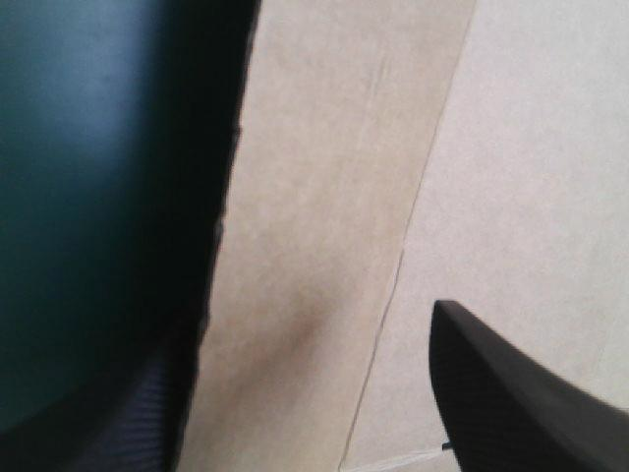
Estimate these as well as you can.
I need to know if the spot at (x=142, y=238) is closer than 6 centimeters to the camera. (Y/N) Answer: N.
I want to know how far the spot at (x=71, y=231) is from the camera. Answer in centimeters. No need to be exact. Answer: 12 centimeters from the camera.
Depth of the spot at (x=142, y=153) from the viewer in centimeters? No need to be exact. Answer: Its depth is about 12 centimeters.
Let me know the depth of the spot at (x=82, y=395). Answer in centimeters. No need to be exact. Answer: The depth is 8 centimeters.
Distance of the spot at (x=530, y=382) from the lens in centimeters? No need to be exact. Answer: About 8 centimeters.
